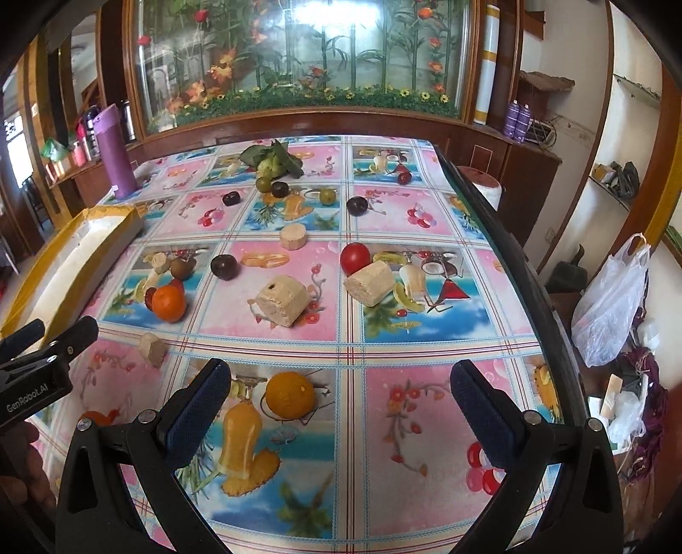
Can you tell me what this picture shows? It shows a table with a colourful patterned cloth, scattered with fruit, vegetables and pale chunks of food, seen from behind a pair of black gripper fingers.
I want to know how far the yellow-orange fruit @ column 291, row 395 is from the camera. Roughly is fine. 6 inches
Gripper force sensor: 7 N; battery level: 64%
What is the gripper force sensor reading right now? It reads 7 N.
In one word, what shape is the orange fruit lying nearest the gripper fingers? Round
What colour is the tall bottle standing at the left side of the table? The tall bottle is purple.
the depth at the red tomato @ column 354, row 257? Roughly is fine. 9 inches
